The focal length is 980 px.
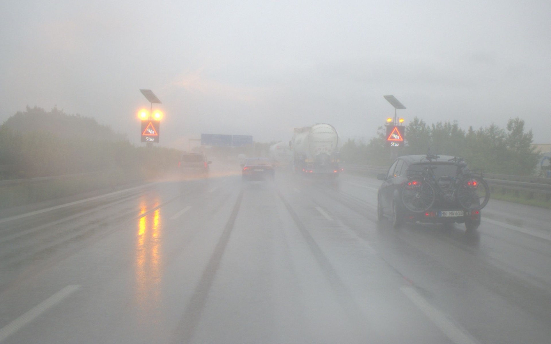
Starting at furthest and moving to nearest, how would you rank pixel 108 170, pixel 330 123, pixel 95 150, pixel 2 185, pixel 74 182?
pixel 330 123
pixel 108 170
pixel 95 150
pixel 74 182
pixel 2 185

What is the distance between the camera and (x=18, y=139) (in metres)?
29.8

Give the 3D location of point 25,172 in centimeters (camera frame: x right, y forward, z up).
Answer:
(-717, 2841, -11)

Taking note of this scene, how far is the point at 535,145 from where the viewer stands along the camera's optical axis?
100 ft

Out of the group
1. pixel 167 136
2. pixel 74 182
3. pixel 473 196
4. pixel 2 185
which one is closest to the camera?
pixel 473 196

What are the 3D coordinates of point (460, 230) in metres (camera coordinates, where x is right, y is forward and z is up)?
(3.55, 18.70, -1.17)

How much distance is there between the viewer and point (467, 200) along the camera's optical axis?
18.7m

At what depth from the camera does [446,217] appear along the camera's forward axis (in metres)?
18.4

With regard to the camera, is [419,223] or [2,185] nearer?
[419,223]

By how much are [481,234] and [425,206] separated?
3.83 feet

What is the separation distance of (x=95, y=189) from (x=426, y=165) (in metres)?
21.3

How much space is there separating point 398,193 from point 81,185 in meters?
18.2

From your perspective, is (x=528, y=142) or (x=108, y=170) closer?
(x=528, y=142)

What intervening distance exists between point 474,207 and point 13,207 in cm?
1249

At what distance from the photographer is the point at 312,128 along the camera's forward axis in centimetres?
6411

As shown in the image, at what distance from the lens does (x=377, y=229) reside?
1898 cm

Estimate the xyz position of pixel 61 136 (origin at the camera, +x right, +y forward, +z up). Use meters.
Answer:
(-7.37, 34.08, 1.11)

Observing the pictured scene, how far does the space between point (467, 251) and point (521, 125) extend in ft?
42.8

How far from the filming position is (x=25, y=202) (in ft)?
88.5

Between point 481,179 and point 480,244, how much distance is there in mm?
1238

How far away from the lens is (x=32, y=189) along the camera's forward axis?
28.1 m

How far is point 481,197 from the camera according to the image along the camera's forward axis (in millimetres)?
18755

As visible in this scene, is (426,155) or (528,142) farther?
(528,142)
